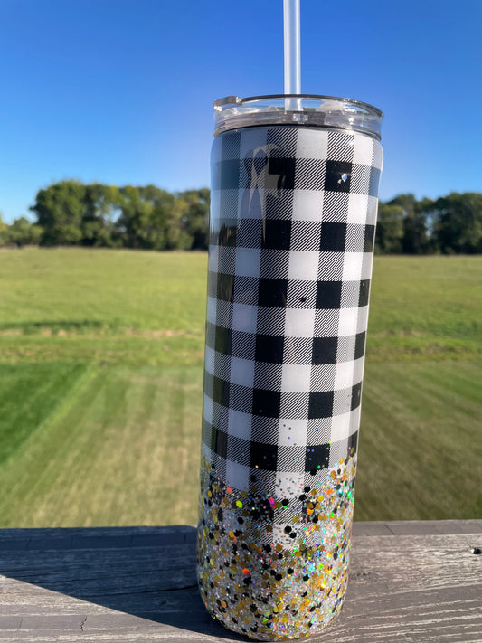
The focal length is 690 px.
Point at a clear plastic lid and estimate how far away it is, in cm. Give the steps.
Pixel: (297, 112)
Edges: (214, 110), (382, 116)
Apparent size = √((382 - 214)² + (116 - 110)²) = 168 px
Real size ≈ 7.3 cm
Depth = focal length × real size / apparent size = 690 × 7.3 / 168 = 30.0 cm
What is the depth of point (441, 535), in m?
0.438
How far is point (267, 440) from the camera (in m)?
0.314
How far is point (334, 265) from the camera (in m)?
0.308
